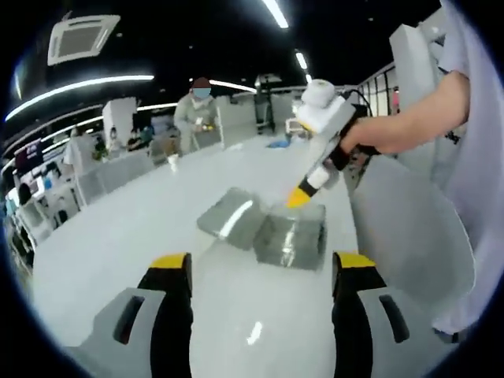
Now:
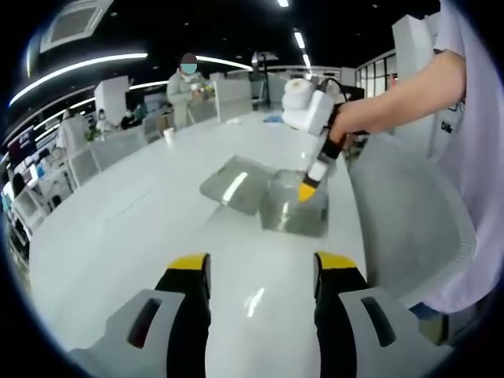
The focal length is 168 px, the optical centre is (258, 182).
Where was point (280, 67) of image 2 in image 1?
[284, 88]
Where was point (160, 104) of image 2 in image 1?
[167, 126]
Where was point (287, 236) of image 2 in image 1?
[282, 270]
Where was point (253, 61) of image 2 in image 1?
[257, 84]
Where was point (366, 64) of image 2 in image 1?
[367, 79]
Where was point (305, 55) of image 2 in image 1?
[307, 75]
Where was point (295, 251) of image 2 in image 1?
[289, 285]
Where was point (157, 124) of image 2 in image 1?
[164, 148]
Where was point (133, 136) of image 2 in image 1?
[139, 159]
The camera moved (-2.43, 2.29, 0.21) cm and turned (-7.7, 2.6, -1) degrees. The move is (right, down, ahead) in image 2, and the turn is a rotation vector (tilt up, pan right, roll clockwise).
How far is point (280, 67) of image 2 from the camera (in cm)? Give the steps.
Same point in image 1: (284, 88)
Lens distortion: too large to triangulate
Depth ≈ 457.8 cm
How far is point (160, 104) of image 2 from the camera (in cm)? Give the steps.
Same point in image 1: (167, 126)
Lens distortion: too large to triangulate
Depth ≈ 348.4 cm
